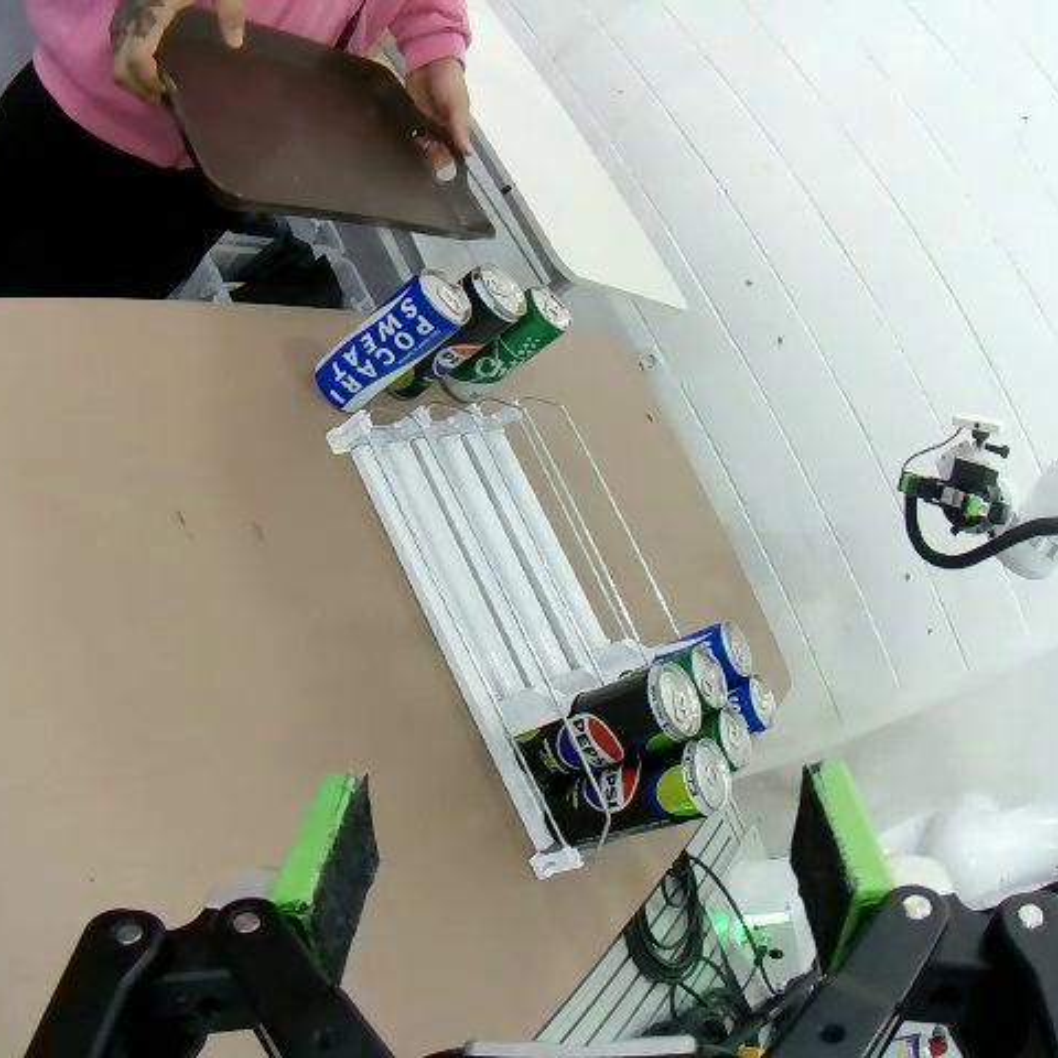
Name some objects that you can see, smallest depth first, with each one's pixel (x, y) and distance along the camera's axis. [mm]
- blue pocari sweat can: [415, 320]; 559 mm
- green soda can: [728, 730]; 573 mm
- blue pocari sweat can: [752, 699]; 629 mm
- blue pocari sweat can: [728, 644]; 640 mm
- green soda can: [547, 318]; 676 mm
- white wire can rack: [494, 545]; 689 mm

